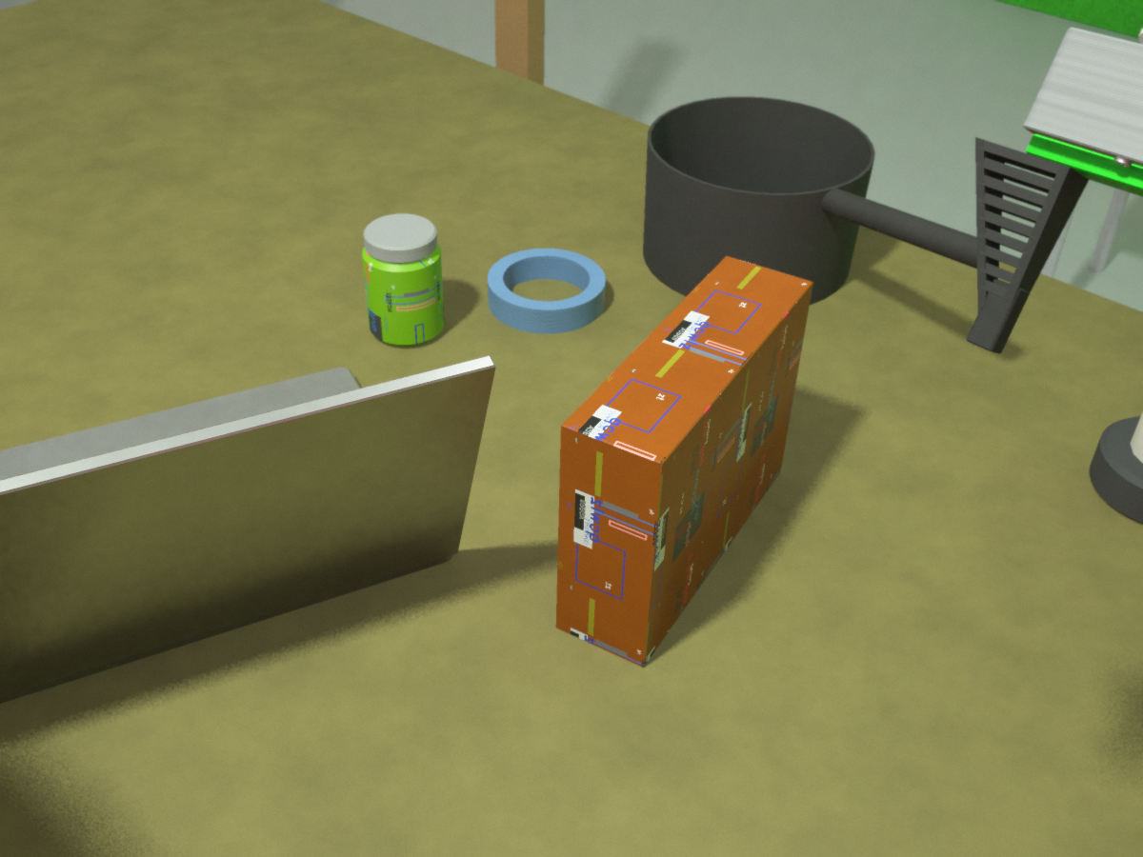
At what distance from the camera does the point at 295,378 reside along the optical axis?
95.1 cm

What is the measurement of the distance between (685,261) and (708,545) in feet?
1.175

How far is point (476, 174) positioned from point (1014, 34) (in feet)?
9.216

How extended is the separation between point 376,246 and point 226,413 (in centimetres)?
17.5

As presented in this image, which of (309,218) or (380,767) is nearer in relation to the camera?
(380,767)

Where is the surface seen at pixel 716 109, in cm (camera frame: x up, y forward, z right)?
(30.2, 114.9, 13.8)

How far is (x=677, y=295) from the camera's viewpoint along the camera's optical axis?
1.084 m

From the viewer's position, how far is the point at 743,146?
1176 millimetres

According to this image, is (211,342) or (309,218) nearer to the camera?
(211,342)

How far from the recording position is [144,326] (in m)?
1.025

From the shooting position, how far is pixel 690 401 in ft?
2.251

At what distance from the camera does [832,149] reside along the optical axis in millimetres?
1134

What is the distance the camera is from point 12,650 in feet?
2.189

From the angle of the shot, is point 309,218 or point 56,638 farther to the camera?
point 309,218

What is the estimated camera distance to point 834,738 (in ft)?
2.317

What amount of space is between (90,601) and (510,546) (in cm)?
27.6

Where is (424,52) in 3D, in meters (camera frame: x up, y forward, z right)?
(0.471, 1.519, -0.184)
